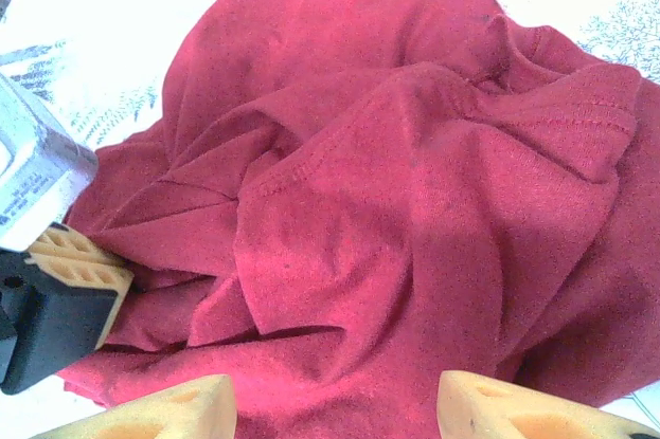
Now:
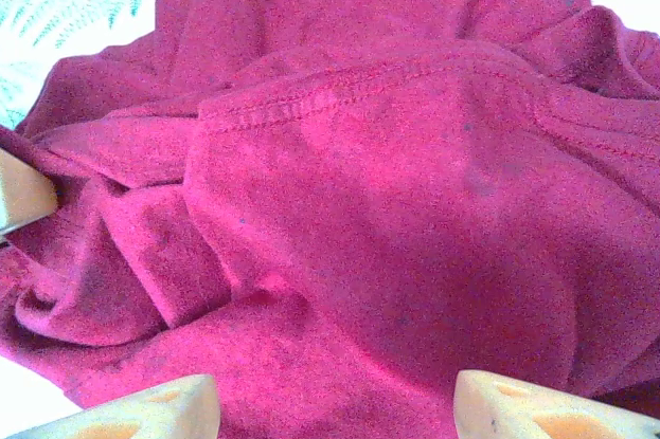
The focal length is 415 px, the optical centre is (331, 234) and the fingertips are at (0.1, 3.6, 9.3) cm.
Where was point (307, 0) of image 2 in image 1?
[276, 66]
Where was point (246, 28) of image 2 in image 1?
[231, 97]
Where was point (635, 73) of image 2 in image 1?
[534, 65]
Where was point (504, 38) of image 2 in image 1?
[434, 57]
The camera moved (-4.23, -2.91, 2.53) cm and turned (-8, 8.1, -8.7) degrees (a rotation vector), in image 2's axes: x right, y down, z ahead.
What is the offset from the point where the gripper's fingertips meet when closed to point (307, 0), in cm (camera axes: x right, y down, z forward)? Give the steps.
Same point in image 1: (276, 66)
Lens distortion: small
With the camera's turn undone = (276, 66) rotated by (8, -8.1, 8.7) degrees = (242, -23)
Disparity in x = 242 - 307 = -65 px
Pixels from centre = 242 - 331 = -89 px
Depth = (focal length * move right - pixels from centre * move ahead) / disparity = (415 * (-4.23) - (-89) * 2.53) / (-65) = (-1755.45 - (-225.17)) / (-65) = -1530.28 / (-65) = 23.5 cm
Right of the camera = (x - centre x) * depth / focal length = (307 - 331) * 23.5 / 415 = -1.4 cm
Down from the camera = (y - centre y) * depth / focal length = (0 - 234) * 23.5 / 415 = -13.3 cm
Offset = (right, down, depth) - fingertips = (-1.4, -13.3, 23.5) - (0.1, 3.6, 9.3) = (-1.5, -16.9, 14.2) cm
Would closing now pinch that exact spot? no
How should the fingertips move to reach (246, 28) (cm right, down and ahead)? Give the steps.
Same point in image 1: (231, 97)
Lens distortion: small
With the camera's turn undone = (231, 97) rotated by (8, -8.1, 8.7) degrees = (187, 1)
Disparity in x = 187 - 246 = -59 px
Pixels from centre = 187 - 331 = -144 px
Depth = (focal length * move right - pixels from centre * move ahead) / disparity = (415 * (-4.23) - (-144) * 2.53) / (-59) = (-1755.45 - (-364.32)) / (-59) = -1391.13 / (-59) = 23.6 cm
Right of the camera = (x - centre x) * depth / focal length = (246 - 331) * 23.6 / 415 = -4.8 cm
Down from the camera = (y - centre y) * depth / focal length = (28 - 234) * 23.6 / 415 = -11.7 cm
Offset = (right, down, depth) - fingertips = (-4.8, -11.7, 23.6) - (0.1, 3.6, 9.3) = (-4.9, -15.3, 14.3) cm
Would closing now pinch that exact spot? no
